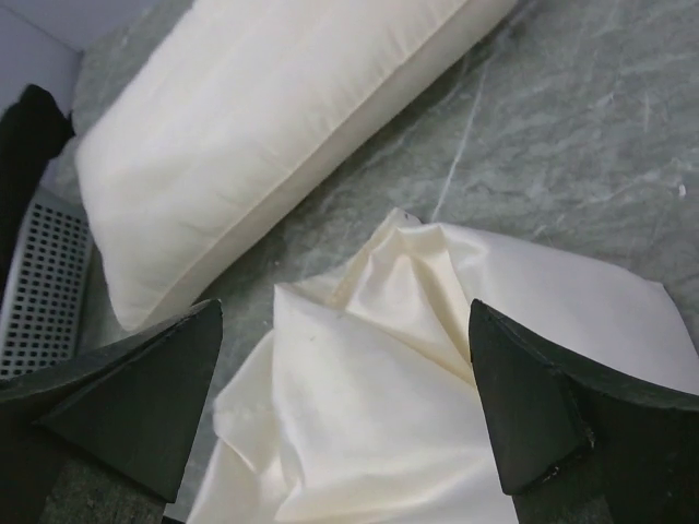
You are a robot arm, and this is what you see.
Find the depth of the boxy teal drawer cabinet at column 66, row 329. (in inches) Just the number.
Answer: Boxy teal drawer cabinet not found
Can you tell how far the surface at column 119, row 30 is from the camera? (in inches) Just the number.
Answer: 28.6
depth of the perforated white tray at column 43, row 284
(in inches) Just the number.
Answer: 20.6
Is it more than 1 inch from the camera to the surface at column 570, row 450? True or false?
Answer: True
